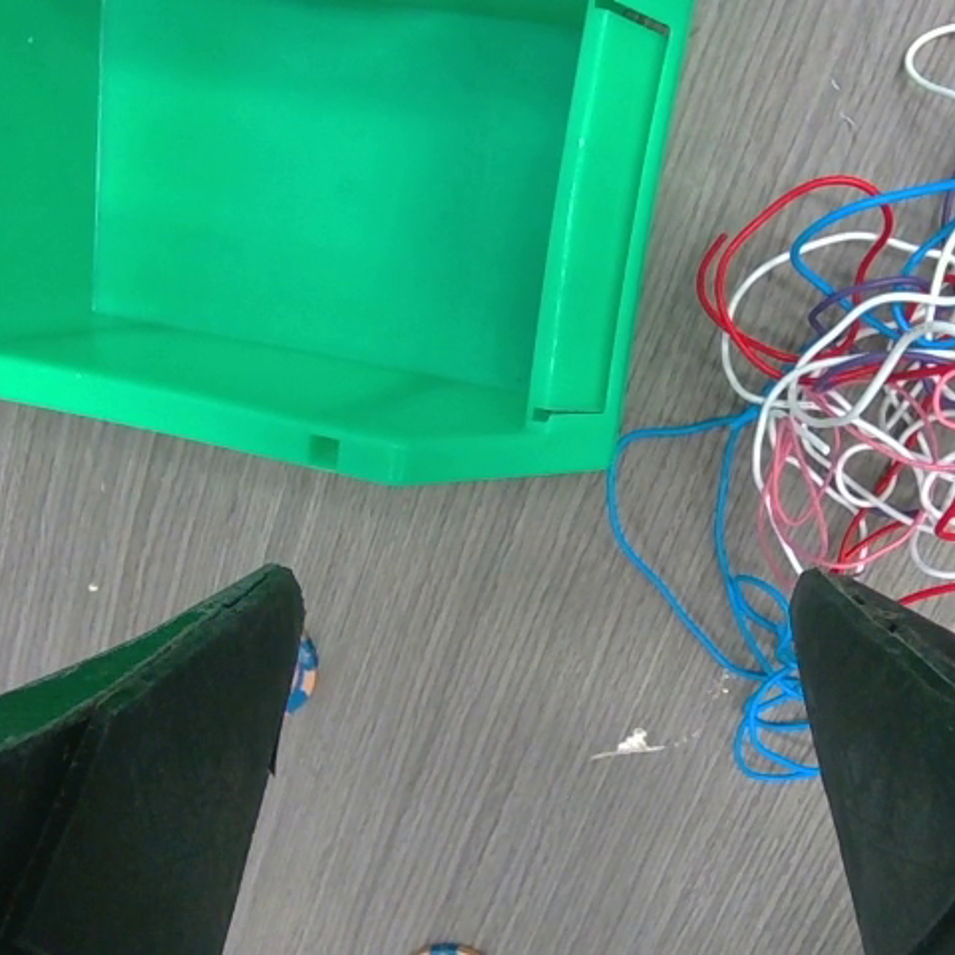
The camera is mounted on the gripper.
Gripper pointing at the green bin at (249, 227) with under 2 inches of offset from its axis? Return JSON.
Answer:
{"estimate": false}
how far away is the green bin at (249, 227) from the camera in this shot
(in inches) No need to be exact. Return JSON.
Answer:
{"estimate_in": 10}
